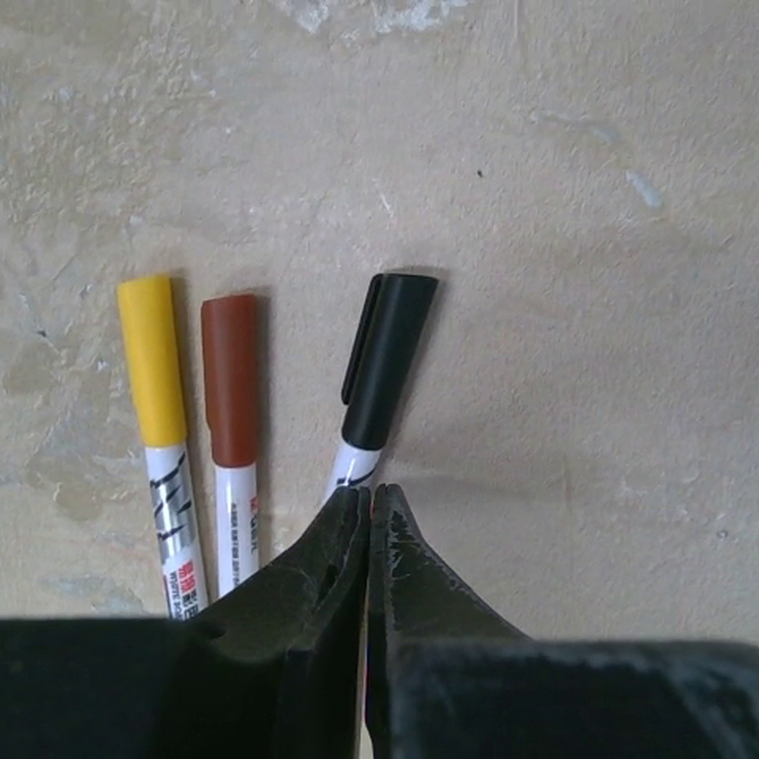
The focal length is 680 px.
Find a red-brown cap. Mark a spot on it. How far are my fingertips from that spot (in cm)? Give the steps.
Where the fingertips would meet: pixel (374, 497), depth ≈ 14.8 cm
Red-brown cap: pixel (228, 312), depth ≈ 15.2 cm
Forward = object depth - fingertip depth = 15.2 - 14.8 = 0.4 cm
Right of the fingertips ≈ -3.3 cm
Down from the fingertips ≈ -4.0 cm
Straight-line distance = √(forward² + right² + down²) = √(0.4² + (-3.3)² + (-4.0)²) = 5.2 cm
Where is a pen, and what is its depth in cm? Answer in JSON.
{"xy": [144, 293], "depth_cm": 15.5}
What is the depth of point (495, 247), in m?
0.146
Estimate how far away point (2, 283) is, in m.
0.174
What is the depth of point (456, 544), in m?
0.168
